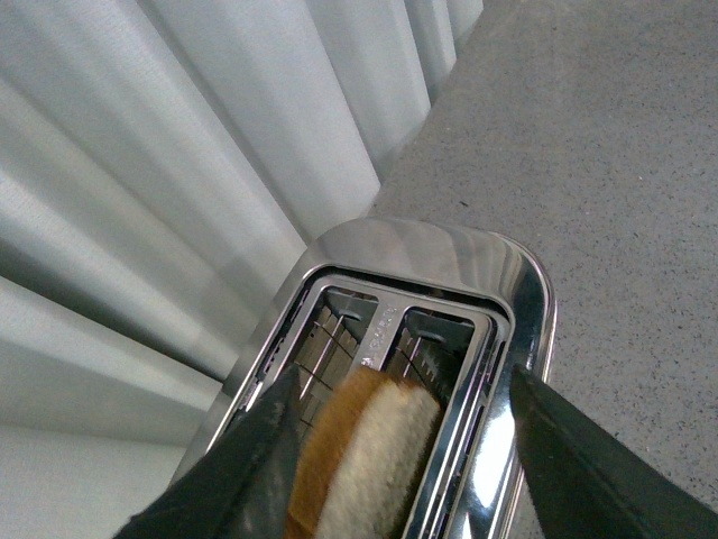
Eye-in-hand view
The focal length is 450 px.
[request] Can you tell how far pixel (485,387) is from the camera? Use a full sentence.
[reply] The depth of pixel (485,387) is 19.6 cm.
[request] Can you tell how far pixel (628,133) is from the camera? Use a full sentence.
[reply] The depth of pixel (628,133) is 46.3 cm.
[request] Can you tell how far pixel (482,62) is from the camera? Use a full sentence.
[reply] The depth of pixel (482,62) is 60.8 cm.
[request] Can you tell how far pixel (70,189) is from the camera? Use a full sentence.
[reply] The depth of pixel (70,189) is 27.6 cm.
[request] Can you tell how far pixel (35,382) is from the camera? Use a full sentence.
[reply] The depth of pixel (35,382) is 27.7 cm.
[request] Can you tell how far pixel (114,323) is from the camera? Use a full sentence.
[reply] The depth of pixel (114,323) is 32.1 cm.
